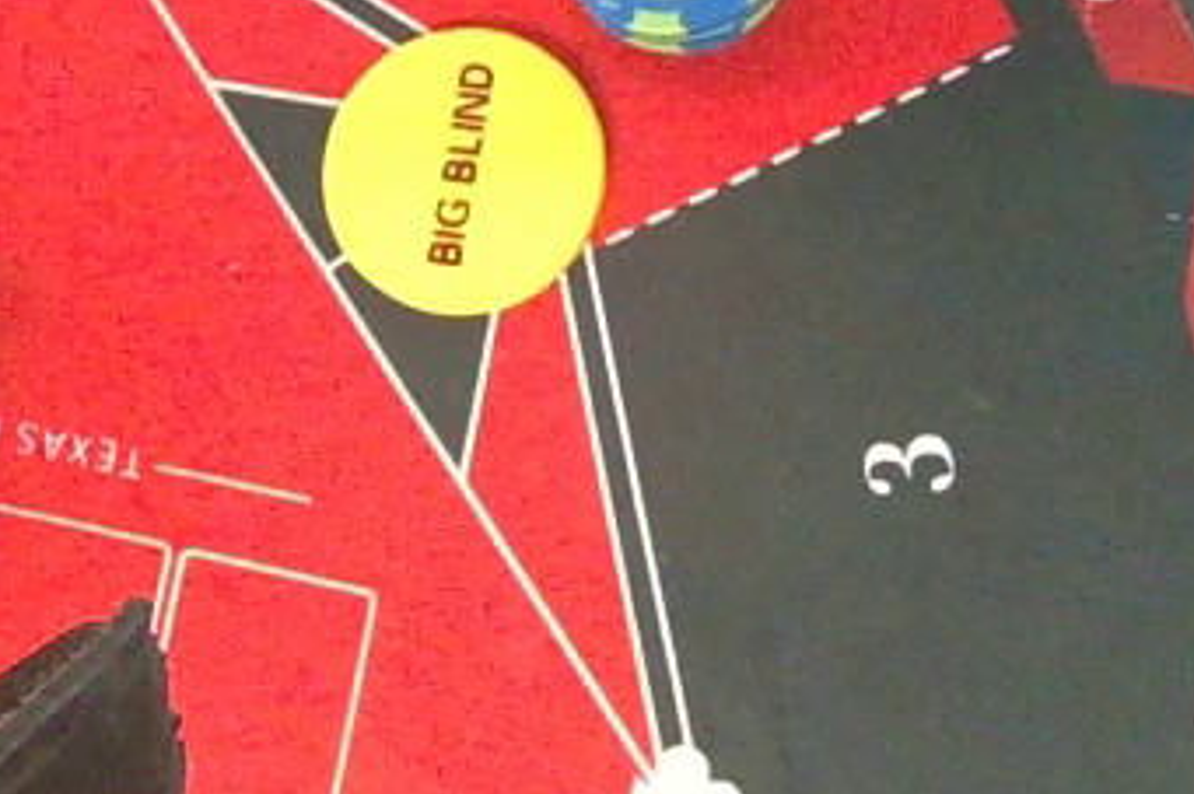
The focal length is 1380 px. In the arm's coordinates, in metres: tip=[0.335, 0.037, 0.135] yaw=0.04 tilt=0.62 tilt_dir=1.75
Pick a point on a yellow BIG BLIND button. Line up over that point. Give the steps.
Yellow BIG BLIND button: pixel (463, 176)
Where the gripper would land: (764, 543)
Error right in the image ≈ -0.049 m
Error up in the image ≈ 0.060 m
Image right, in the arm's axes = (cos(yaw), sin(yaw)) = (cos(0.04), sin(0.04)) = (0.999, 0.040)
Image up, in the arm's axes = (-sin(yaw), cos(yaw)) = (-0.040, 0.999)
Move = error right * image right + error up * image up = -0.049 * (0.999, 0.040) + 0.060 * (-0.040, 0.999) = (-0.051, 0.058) m
Target = tip + move = (0.335, 0.037) + (-0.051, 0.058) = (0.284, 0.095) m
Distance to move = sqrt((-0.051)^2 + 0.058^2) = 0.077 m
Lined up before moving (within 0.02 m)? 0.077 >= 0.02, so no
